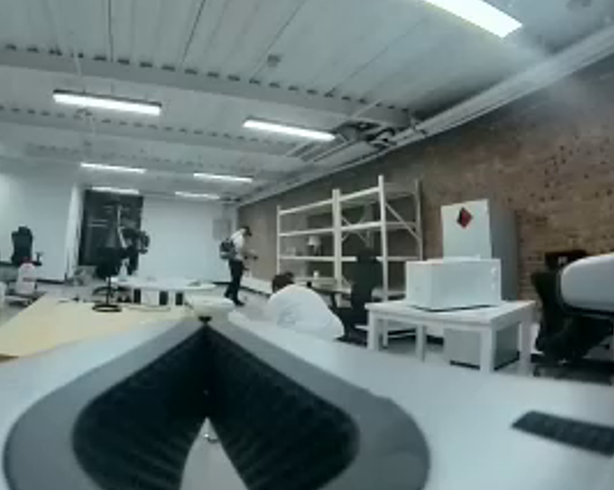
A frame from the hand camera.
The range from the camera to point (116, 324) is 4.3 ft.
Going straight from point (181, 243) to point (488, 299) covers 16.5 ft.
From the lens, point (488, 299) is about 7.1 ft away.
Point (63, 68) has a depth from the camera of 8.5 ft.
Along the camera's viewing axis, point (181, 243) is 19.6 ft out.
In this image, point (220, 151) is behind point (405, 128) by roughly 3.0 ft.
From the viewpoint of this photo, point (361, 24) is 8.7 ft away.
